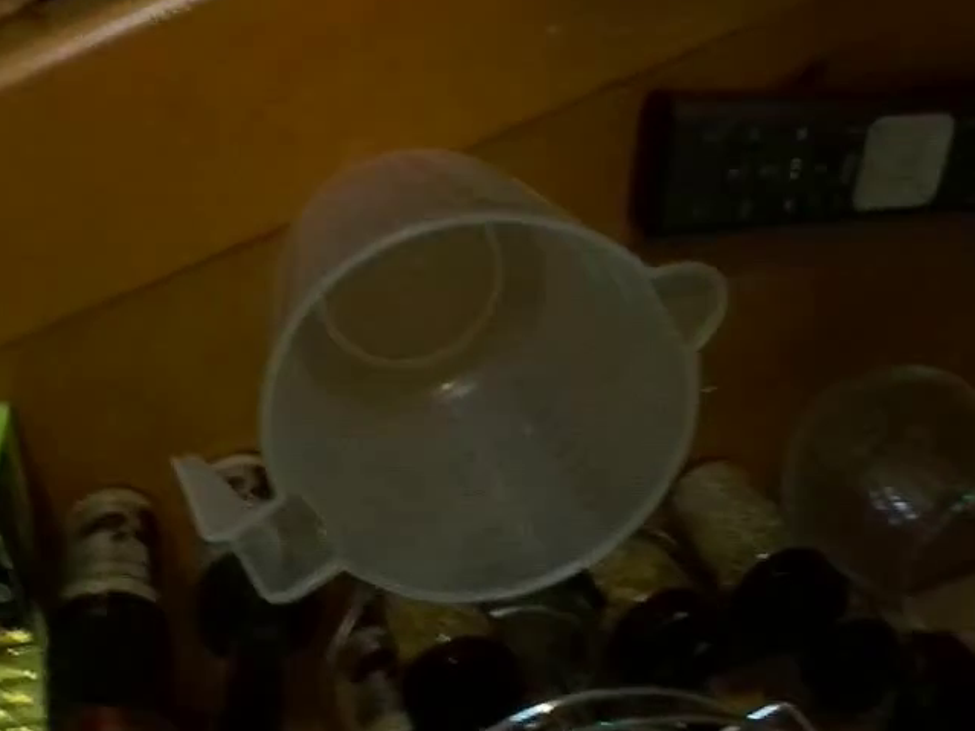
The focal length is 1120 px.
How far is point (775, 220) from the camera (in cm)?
41.4
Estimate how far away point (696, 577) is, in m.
0.48
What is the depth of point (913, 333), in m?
0.48
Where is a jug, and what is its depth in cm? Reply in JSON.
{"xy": [479, 391], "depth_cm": 44.6}
